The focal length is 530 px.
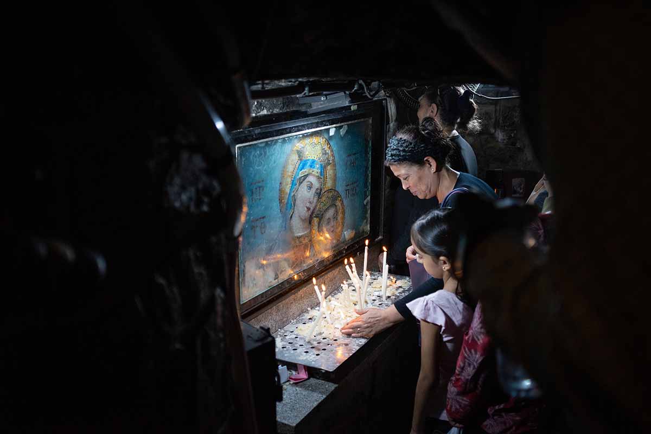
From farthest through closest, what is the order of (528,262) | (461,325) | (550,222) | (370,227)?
(370,227) → (461,325) → (550,222) → (528,262)

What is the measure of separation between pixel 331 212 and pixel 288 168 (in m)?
0.88

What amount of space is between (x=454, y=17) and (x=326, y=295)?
4.08 meters

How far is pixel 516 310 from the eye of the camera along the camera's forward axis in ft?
3.43

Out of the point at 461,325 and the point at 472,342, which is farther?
the point at 461,325

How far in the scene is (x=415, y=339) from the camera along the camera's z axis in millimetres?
5090

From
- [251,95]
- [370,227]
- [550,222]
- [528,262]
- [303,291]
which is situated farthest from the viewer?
[370,227]

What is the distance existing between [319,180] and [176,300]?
3.52 metres

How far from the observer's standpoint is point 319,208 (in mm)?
4699

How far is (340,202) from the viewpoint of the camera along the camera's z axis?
503 cm

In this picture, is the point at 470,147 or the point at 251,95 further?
the point at 470,147

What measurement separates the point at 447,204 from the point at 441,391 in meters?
1.49

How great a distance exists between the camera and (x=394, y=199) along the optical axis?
238 inches

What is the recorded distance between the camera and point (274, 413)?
2.30m

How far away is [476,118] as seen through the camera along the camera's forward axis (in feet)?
23.9

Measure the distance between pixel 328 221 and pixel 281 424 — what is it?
6.84ft

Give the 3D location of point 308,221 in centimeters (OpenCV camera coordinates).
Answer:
(-14, 3, 457)

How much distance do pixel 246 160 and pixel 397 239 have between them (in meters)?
2.76

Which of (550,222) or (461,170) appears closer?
(550,222)

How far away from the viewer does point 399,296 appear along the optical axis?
4.90 meters

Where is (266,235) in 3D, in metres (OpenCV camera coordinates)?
(-0.45, 0.14, 4.06)

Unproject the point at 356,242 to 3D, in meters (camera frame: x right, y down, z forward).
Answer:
(0.32, 0.26, 5.41)

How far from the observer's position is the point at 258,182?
3.87m
